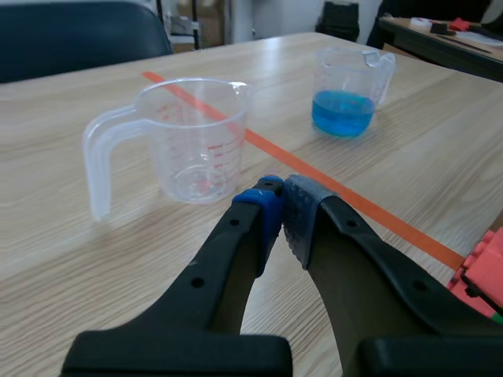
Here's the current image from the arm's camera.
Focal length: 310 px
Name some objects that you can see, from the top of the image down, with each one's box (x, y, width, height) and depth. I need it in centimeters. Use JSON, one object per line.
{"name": "black chair", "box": [0, 2, 172, 80], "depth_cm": 58.2}
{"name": "clear plastic measuring cup", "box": [312, 49, 83, 88], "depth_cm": 34.4}
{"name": "orange tape strip", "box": [142, 71, 322, 199], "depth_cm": 26.6}
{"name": "clear plastic measuring cup", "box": [83, 79, 168, 141], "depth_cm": 21.0}
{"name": "blue liquid", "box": [312, 91, 63, 46], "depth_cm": 36.9}
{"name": "red object", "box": [447, 228, 56, 89], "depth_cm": 20.3}

